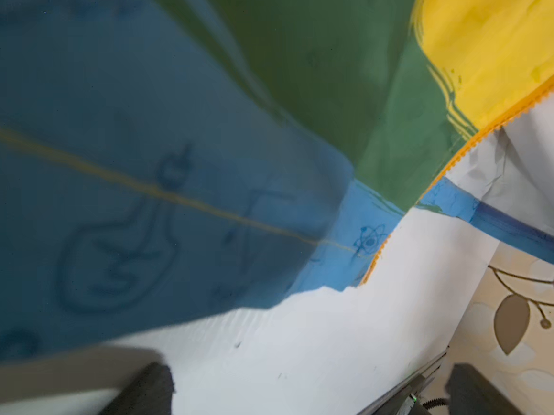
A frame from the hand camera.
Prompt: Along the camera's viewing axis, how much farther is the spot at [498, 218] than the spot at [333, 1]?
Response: 17.7 centimetres

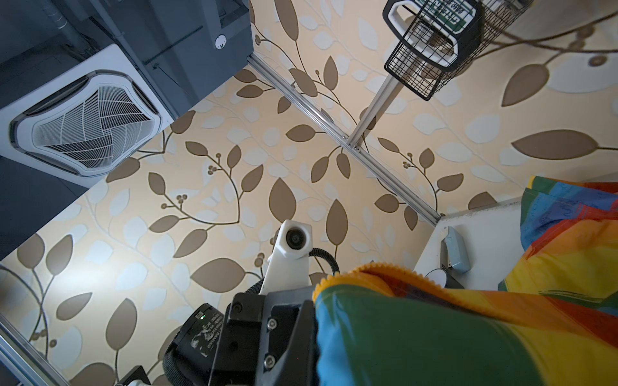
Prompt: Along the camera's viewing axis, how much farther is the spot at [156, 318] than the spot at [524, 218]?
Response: 21.5 centimetres

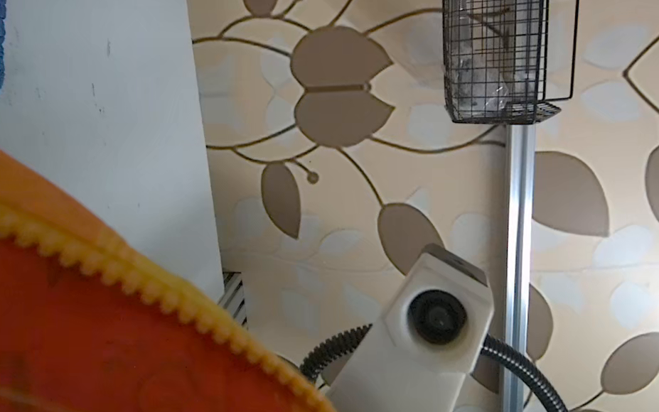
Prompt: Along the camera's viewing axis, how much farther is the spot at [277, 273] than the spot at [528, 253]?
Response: 11.1 centimetres

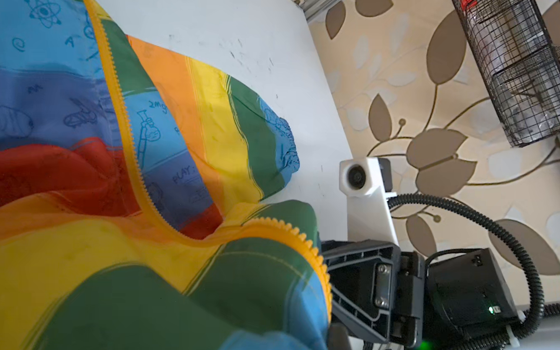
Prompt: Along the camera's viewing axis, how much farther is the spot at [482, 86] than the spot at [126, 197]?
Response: 31.0 centimetres

